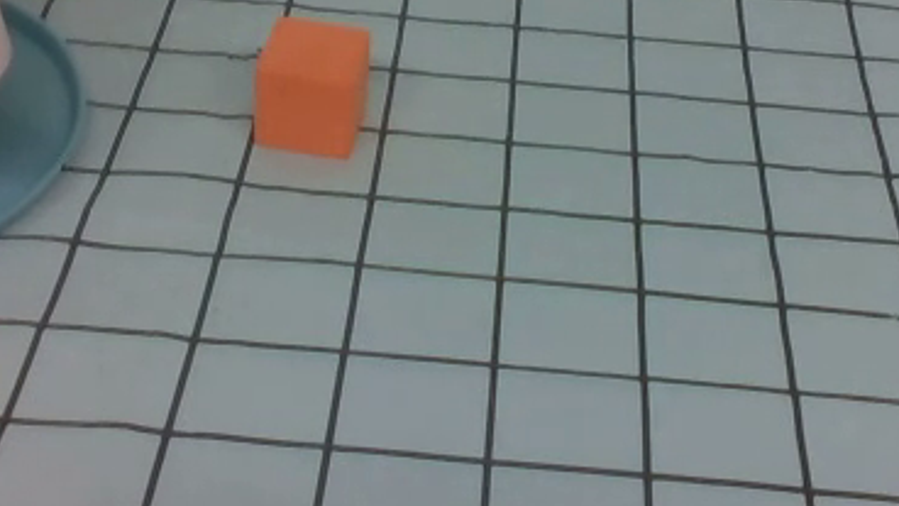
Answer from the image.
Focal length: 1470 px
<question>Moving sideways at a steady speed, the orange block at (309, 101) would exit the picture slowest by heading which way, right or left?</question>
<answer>right</answer>
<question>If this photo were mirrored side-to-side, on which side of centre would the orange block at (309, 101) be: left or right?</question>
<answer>right</answer>
